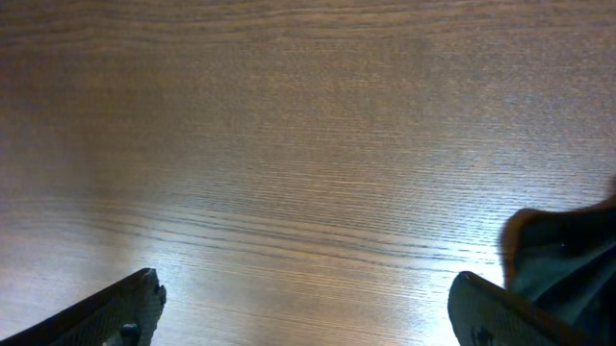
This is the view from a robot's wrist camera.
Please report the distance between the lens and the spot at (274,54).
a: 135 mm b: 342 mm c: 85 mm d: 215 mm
d
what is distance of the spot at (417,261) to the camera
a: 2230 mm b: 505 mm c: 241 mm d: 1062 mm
c
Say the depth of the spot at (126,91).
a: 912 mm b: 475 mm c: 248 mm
c
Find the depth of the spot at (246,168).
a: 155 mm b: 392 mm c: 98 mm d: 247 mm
d
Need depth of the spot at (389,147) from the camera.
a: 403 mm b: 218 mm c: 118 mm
b
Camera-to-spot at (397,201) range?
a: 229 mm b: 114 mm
a
